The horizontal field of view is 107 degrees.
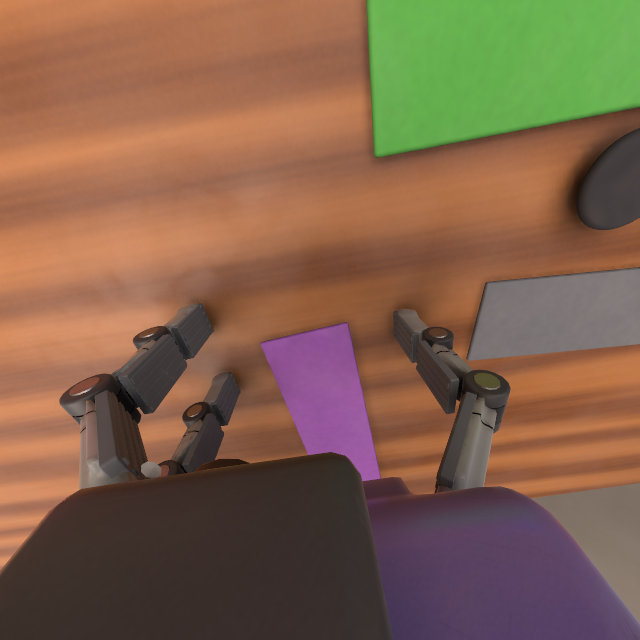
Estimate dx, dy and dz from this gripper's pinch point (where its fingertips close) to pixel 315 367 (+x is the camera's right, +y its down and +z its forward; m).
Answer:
(0.005, 0.018, 0.014)

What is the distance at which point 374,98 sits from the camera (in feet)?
0.331

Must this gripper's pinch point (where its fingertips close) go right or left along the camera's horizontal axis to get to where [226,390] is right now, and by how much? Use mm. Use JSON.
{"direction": "left", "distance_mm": 53}

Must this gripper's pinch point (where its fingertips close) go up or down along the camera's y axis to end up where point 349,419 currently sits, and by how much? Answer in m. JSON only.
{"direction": "down", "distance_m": 0.066}

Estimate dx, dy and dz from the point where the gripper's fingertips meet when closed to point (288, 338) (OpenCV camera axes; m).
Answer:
(-0.013, -0.003, 0.002)

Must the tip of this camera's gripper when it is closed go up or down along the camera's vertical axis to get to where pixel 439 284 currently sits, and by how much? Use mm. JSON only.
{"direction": "up", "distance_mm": 37}

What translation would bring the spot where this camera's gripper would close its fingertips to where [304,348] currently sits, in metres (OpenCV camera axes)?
(-0.002, 0.004, 0.006)

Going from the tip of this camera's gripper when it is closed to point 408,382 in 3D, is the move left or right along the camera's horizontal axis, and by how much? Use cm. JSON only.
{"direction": "right", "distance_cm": 7.6}

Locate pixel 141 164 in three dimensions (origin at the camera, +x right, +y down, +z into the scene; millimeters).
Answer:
(-84, -73, 111)

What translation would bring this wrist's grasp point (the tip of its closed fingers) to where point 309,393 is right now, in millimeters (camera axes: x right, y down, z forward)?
(0, 40, 25)

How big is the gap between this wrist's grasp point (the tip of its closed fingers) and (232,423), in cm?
10.2

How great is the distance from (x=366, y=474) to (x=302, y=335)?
170 millimetres

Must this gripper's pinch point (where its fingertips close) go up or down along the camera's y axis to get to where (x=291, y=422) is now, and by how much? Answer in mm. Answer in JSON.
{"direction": "down", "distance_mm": 70}

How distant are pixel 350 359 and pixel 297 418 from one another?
6.9 centimetres

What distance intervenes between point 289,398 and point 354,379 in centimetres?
5.1

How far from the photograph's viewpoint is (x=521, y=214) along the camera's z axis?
129 millimetres

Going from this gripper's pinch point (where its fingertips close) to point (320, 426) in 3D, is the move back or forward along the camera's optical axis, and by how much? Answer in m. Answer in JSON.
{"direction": "forward", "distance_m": 0.043}

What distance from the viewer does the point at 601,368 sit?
0.607ft

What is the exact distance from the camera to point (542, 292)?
0.487ft

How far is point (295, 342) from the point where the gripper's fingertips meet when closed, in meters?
0.009
